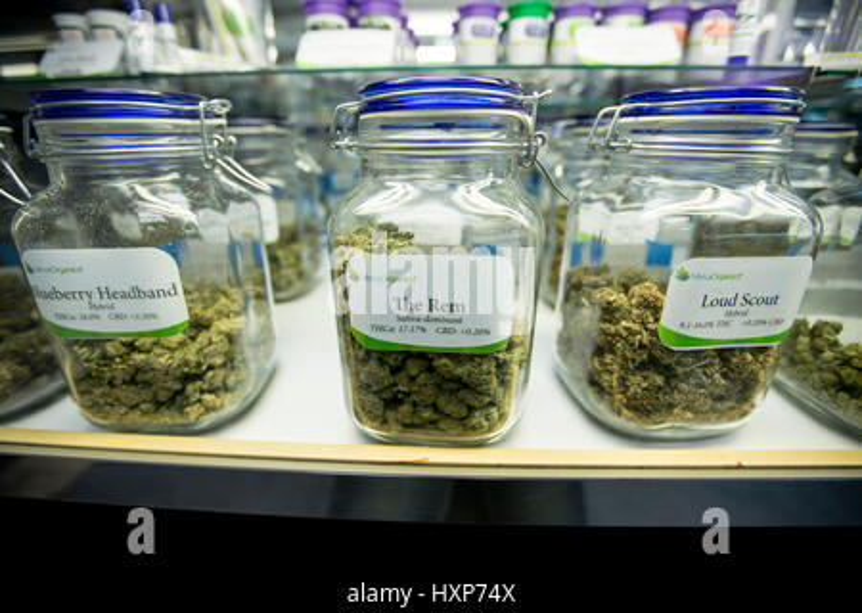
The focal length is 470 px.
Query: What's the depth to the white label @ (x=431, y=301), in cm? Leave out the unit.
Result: 23.3
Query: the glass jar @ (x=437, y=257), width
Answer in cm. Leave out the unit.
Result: 10.7
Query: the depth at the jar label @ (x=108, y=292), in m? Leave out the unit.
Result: 0.251
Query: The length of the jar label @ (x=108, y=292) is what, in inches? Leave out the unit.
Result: 3.3
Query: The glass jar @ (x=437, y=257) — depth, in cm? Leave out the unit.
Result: 22.8
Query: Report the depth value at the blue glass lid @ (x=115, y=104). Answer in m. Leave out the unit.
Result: 0.237
